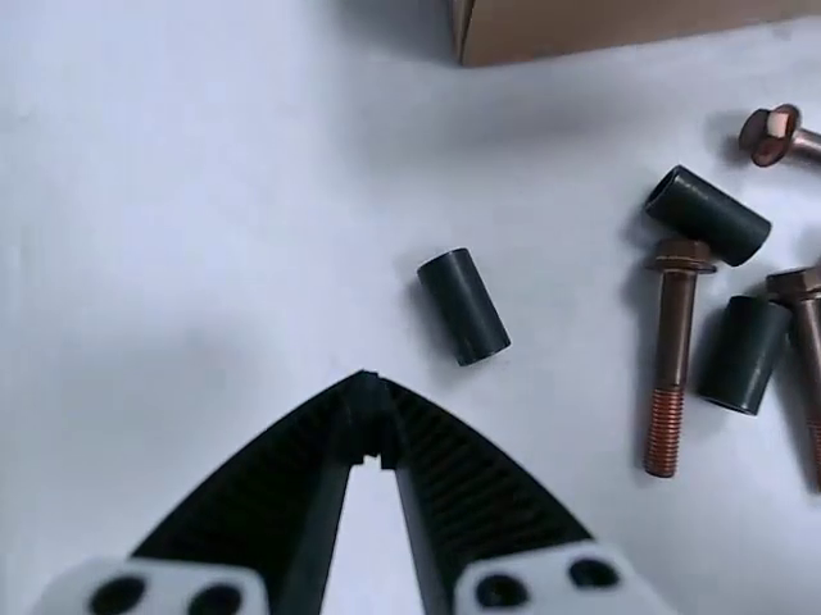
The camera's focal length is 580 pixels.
The breadth of the lone black sleeve is about 1.7 cm.
Based on the photo, the length of the lone black sleeve is estimated at 3.5 cm.
The lone black sleeve appears at a camera distance of 18.0 cm.
